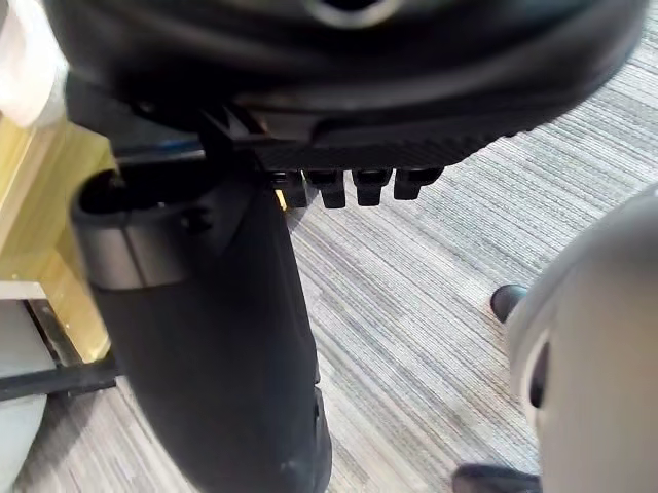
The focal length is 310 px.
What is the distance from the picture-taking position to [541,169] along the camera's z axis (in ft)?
1.655

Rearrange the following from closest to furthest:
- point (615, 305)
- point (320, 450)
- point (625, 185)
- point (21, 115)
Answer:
point (320, 450), point (615, 305), point (21, 115), point (625, 185)

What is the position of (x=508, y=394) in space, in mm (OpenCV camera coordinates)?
(269, 227, 486)

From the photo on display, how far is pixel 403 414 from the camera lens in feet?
1.785

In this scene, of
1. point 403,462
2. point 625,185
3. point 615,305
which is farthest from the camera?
point 403,462

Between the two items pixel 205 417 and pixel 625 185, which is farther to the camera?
pixel 625 185

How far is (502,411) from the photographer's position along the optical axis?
1.597ft

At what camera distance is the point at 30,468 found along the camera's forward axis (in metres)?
0.959

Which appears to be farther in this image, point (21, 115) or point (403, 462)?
point (403, 462)

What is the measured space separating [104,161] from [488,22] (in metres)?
0.386

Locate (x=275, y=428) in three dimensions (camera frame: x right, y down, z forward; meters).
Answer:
(-0.013, 0.037, 0.065)

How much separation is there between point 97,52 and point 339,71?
0.109 ft

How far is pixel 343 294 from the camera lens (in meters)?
0.616

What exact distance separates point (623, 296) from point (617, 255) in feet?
0.066

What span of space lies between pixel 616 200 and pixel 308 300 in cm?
53.9

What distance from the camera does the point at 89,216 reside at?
0.147 ft

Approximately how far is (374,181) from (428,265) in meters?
0.479

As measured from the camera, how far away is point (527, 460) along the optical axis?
1.528ft

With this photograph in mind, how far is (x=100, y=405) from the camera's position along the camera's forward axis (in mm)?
844

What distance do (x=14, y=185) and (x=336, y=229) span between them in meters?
0.467

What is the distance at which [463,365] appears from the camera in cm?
51.6

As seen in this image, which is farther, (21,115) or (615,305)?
(21,115)

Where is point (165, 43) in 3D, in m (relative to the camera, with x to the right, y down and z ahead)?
(-0.022, -0.027, 0.040)
